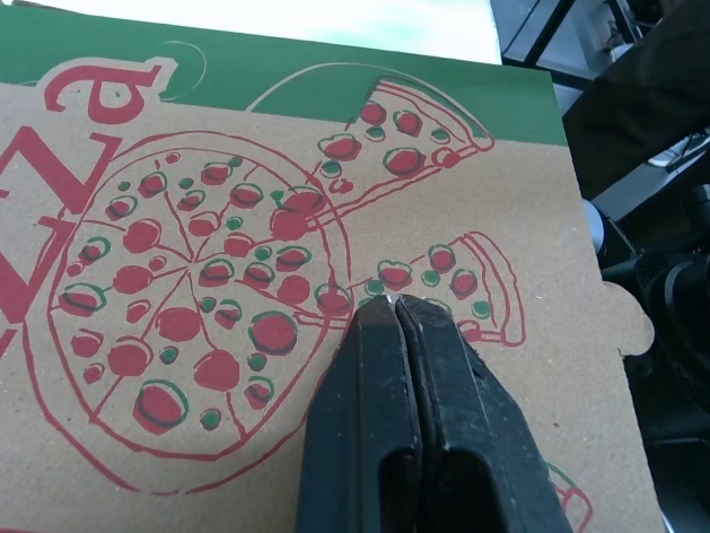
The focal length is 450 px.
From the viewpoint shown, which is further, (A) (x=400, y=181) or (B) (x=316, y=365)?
(A) (x=400, y=181)

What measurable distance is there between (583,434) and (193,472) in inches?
3.06

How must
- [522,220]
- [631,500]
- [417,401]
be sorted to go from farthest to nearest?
1. [522,220]
2. [631,500]
3. [417,401]

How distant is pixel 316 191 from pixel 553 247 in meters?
0.066

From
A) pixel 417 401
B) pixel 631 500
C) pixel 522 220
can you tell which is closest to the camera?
pixel 417 401

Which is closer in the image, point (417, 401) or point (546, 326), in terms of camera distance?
point (417, 401)

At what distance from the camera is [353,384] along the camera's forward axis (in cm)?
6.6

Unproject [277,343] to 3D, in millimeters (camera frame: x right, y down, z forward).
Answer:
(-17, 18, 101)

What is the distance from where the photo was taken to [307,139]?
0.136m

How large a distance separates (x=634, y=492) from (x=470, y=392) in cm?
5.1

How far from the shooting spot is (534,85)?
0.500 ft

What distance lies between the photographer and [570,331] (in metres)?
0.104

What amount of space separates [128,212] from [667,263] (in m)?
0.288

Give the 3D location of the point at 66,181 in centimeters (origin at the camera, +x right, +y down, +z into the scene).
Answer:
(-7.9, -2.3, 12.2)

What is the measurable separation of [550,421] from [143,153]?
12.7 cm

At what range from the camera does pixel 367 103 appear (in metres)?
0.144

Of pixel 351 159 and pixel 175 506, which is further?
pixel 351 159

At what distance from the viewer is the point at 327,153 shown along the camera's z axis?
0.437 feet

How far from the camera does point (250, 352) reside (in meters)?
0.099

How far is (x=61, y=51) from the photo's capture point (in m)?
0.148

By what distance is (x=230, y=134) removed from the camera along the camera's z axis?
135 millimetres

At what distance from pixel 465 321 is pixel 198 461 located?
0.212ft

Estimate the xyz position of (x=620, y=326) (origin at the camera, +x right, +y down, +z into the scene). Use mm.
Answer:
(63, 14, 105)
